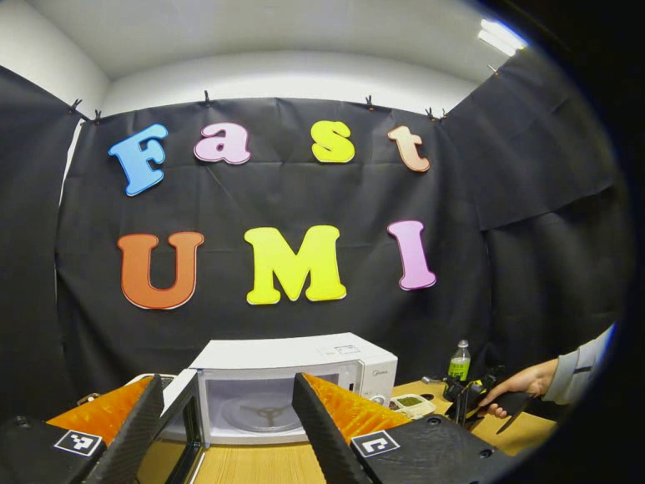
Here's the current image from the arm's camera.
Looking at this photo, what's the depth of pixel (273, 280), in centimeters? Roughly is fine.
roughly 84 cm
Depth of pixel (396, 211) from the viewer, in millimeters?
roughly 1001 mm
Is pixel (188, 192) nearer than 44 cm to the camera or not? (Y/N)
N
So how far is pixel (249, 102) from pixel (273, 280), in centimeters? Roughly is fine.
roughly 86 cm
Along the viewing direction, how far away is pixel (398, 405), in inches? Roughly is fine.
roughly 23 in
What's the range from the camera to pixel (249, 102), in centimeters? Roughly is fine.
roughly 99 cm
